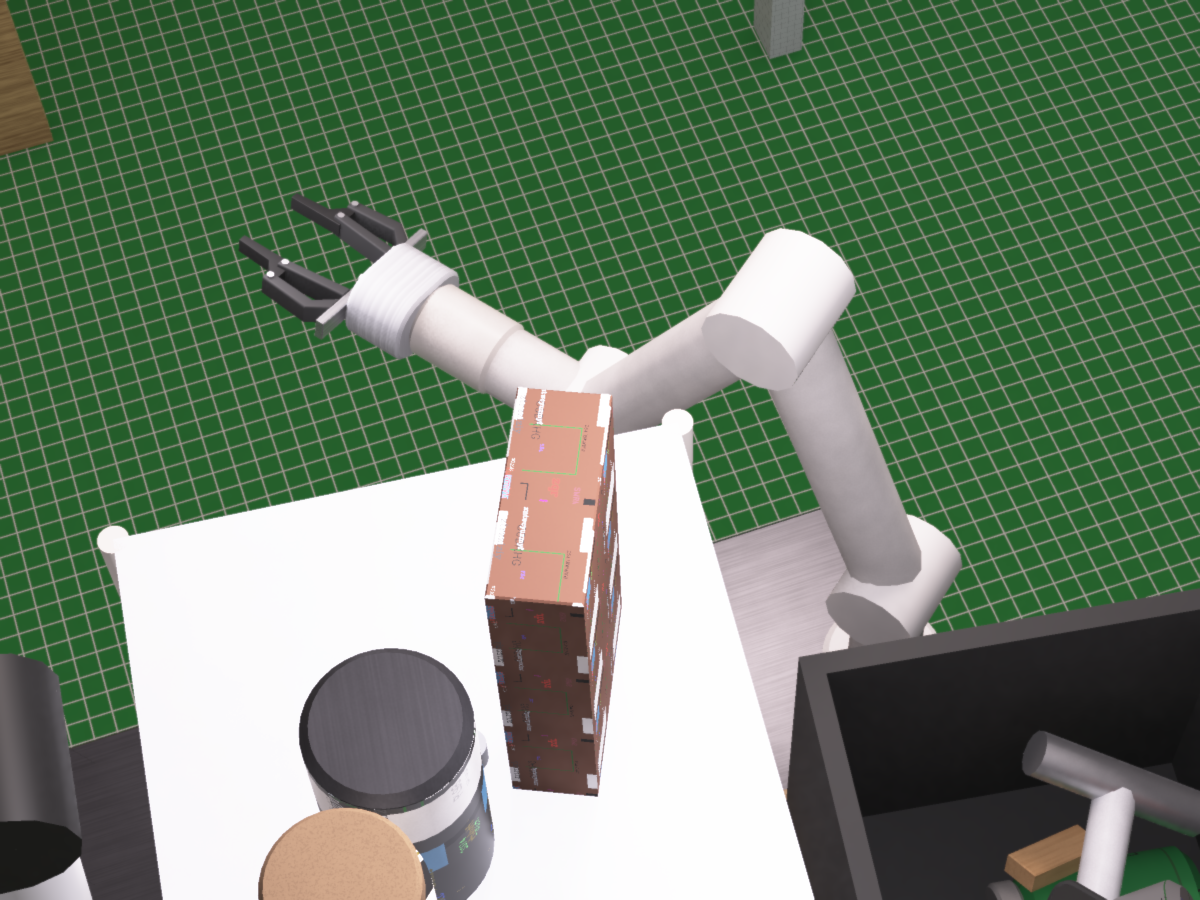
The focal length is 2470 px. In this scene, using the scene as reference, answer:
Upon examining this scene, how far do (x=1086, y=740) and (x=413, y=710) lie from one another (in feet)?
2.29

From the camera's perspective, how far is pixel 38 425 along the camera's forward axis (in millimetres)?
2842

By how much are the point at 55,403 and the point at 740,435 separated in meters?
0.79

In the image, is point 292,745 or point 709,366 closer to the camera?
point 292,745

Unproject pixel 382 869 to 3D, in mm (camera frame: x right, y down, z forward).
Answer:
(-76, 146, 856)

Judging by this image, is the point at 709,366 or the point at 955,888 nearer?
the point at 709,366

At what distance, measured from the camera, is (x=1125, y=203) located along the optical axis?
296.0cm

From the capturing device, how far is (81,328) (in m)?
2.91

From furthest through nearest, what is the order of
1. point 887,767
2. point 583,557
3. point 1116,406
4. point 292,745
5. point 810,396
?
point 1116,406 > point 887,767 > point 810,396 > point 292,745 > point 583,557

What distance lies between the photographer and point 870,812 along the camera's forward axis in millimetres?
1546

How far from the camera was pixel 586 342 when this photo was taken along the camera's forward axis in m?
2.88

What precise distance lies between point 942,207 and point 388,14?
75.5 cm

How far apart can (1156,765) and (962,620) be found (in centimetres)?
111.4

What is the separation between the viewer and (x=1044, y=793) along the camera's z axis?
1555 millimetres

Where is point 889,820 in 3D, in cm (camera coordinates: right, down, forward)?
(18.2, 23.3, 154.8)

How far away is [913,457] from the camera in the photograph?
278.4cm

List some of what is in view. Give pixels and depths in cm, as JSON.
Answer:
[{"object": "block", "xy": [1047, 859], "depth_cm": 144.3}, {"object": "can", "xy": [404, 758], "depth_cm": 91.0}]

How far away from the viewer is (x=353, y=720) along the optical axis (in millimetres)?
919
